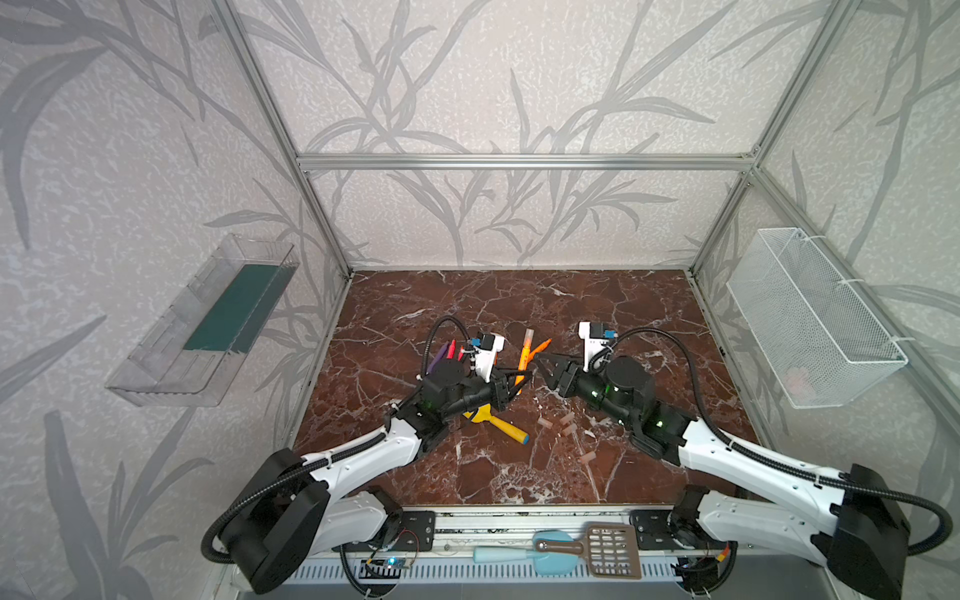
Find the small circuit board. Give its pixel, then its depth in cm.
(390, 566), 71.1 cm
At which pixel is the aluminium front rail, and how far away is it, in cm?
(586, 544), 72.1 cm
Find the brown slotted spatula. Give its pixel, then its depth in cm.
(609, 548), 74.0 cm
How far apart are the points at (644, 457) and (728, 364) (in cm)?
39.8
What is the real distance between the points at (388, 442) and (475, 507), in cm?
35.4
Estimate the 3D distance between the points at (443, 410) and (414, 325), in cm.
50.2
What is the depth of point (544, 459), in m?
0.85
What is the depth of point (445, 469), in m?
0.84
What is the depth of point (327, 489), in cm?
43.5
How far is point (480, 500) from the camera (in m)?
0.79
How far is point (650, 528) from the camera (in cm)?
75.0
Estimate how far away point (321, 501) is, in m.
0.42
